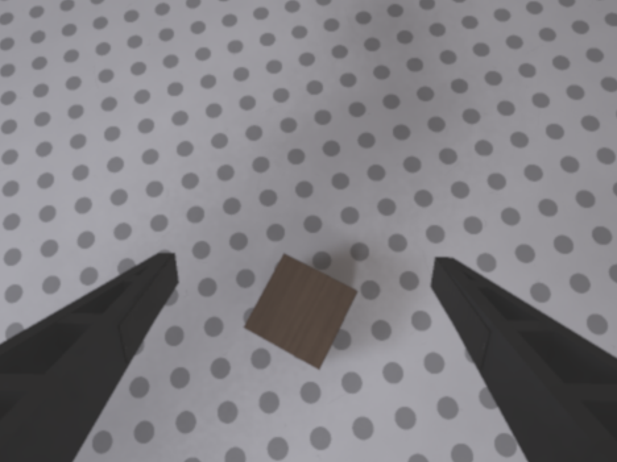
Estimate the distance from the camera to the cube at (301, 311). Roughly is fine. Spell it out. Answer: Two hundred millimetres.
The spot at pixel (187, 128) is how far from the camera? Roughly is fine. Spell it out. Answer: Two hundred eighty-two millimetres.
How much distance separates the camera from the spot at pixel (245, 373)? Roughly is fine. Spell it out. Answer: Two hundred thirty-six millimetres.
Of the spot at pixel (380, 337) and the spot at pixel (388, 67), which sits deeper in the scene? Answer: The spot at pixel (388, 67).
Can you measure the cube at (301, 311) to the spot at pixel (380, 337)? Roughly is fine. Spell it out. Answer: Sixty-eight millimetres.
Does the spot at pixel (425, 307) lie beyond 200 millimetres of the camera? Answer yes or no. Answer: Yes.
Along the viewing direction, how far away is the spot at pixel (112, 461)? Roughly is fine. Spell it out. Answer: Two hundred twenty-six millimetres.
